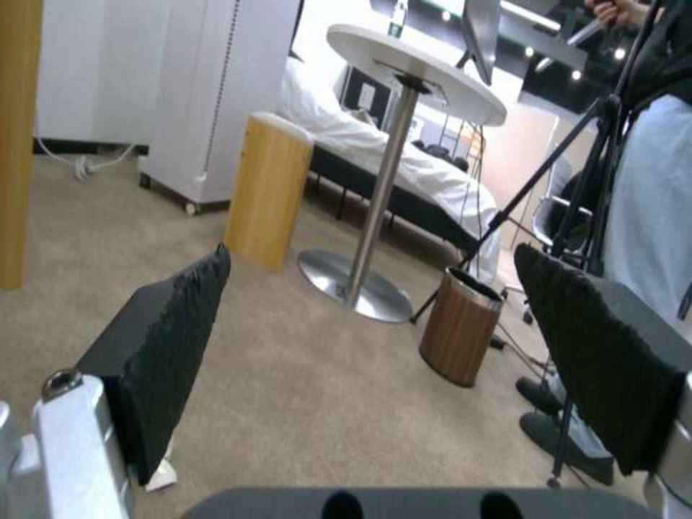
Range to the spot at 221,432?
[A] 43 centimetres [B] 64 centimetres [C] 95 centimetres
[B]

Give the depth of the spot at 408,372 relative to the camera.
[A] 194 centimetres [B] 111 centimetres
[B]

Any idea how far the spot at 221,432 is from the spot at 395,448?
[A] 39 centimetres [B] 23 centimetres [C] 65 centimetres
[A]

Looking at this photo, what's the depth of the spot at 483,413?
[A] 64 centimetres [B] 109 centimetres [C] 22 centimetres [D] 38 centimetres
[B]

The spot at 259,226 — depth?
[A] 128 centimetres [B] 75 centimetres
[A]

